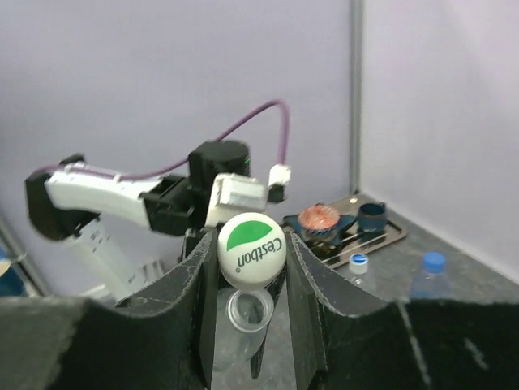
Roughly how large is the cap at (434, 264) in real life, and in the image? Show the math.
Actual size ≈ 3.3 cm
Edges: (434, 252), (434, 272)
Size in the image = 272 − 252 = 20 px
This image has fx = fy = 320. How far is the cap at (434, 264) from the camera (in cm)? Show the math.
Distance = focal length × actual size / size in the image = 320 × 3.3 / 20 = 52.8 cm
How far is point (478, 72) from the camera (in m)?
0.667
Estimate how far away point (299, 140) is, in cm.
99.2
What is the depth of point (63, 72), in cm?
66.4
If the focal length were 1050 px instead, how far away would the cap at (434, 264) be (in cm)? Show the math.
Distance = focal length × actual size / size in the image = 1050 × 3.3 / 20 = 173.2 cm
